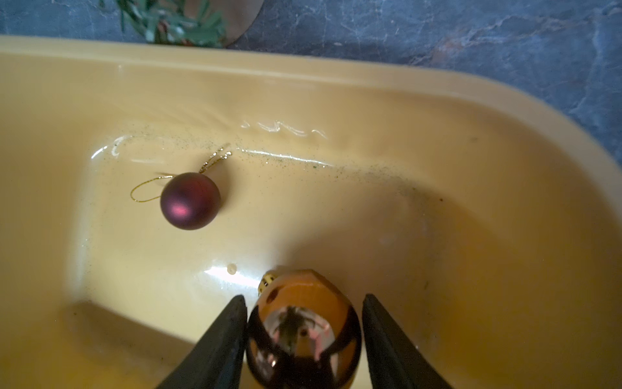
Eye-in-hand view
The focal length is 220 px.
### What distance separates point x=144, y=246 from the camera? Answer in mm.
135 millimeters

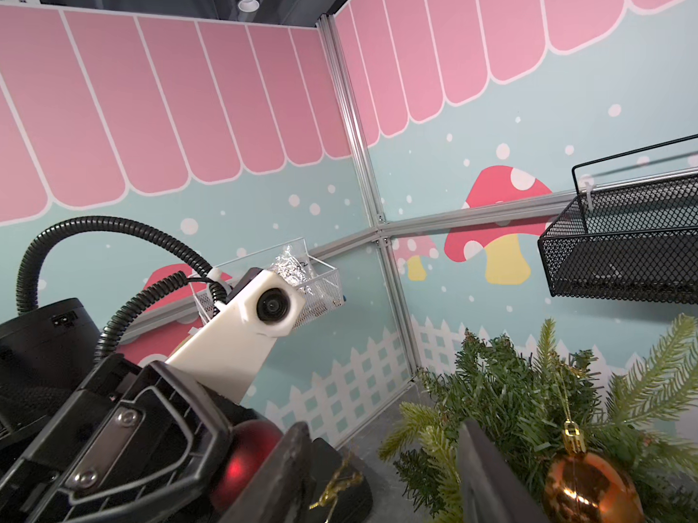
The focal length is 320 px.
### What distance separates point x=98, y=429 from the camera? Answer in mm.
145 millimeters

